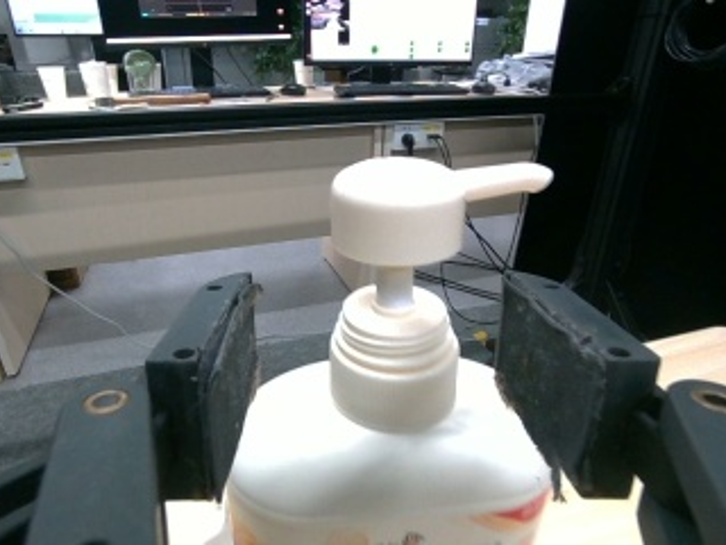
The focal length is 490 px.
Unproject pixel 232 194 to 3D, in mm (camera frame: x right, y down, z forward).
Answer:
(-379, -227, 1409)

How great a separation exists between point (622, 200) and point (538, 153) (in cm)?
23.8

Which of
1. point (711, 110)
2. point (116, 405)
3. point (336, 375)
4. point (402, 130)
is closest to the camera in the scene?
point (116, 405)

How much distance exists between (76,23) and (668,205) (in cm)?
363.0

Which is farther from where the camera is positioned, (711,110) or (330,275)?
(330,275)

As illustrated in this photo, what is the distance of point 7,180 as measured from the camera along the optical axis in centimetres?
116.7

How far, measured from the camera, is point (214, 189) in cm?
138.4

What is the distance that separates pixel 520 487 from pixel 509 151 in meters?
1.680

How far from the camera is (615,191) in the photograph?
125.8 cm

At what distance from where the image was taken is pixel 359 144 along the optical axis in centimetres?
148.1

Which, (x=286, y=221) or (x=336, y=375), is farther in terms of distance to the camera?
(x=286, y=221)

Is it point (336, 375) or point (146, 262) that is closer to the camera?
point (336, 375)

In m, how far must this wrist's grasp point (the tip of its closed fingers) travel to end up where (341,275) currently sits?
1.935

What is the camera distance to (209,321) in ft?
0.269

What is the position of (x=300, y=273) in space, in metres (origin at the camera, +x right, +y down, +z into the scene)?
(-0.266, 0.005, 2.074)

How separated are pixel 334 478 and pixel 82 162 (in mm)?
1356

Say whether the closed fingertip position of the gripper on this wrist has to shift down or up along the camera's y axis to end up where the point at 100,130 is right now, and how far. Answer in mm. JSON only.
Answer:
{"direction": "up", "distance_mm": 242}

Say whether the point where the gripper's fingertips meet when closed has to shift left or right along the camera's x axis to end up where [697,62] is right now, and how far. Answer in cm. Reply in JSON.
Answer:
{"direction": "right", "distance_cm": 67.2}

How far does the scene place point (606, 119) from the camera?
1.230 meters

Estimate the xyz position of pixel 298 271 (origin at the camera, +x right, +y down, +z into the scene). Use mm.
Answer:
(-280, -5, 2102)

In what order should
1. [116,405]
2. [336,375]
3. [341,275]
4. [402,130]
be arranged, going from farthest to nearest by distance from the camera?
[341,275]
[402,130]
[336,375]
[116,405]

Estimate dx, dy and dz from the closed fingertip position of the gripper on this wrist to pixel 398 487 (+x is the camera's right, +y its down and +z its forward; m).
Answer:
(0.005, 0.046, 0.010)

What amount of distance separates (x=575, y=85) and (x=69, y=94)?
4.676 feet

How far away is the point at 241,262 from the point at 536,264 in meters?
1.267

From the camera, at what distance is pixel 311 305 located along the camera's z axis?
1.846 meters

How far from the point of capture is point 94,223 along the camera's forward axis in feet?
4.266

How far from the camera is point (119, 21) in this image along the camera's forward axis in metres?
1.415
